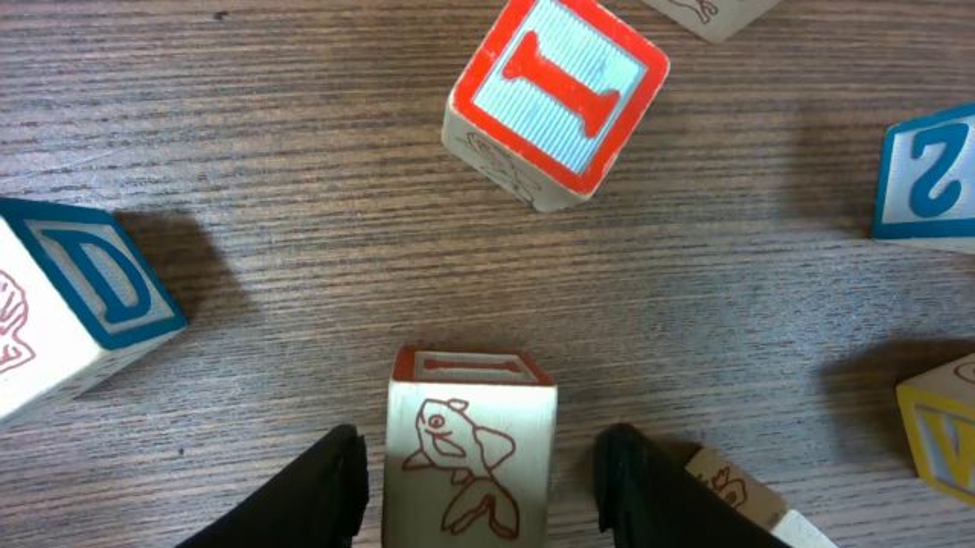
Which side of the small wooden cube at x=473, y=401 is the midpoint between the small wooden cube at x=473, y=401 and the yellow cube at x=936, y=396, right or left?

right

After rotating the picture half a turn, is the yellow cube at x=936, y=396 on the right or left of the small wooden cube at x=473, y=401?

left

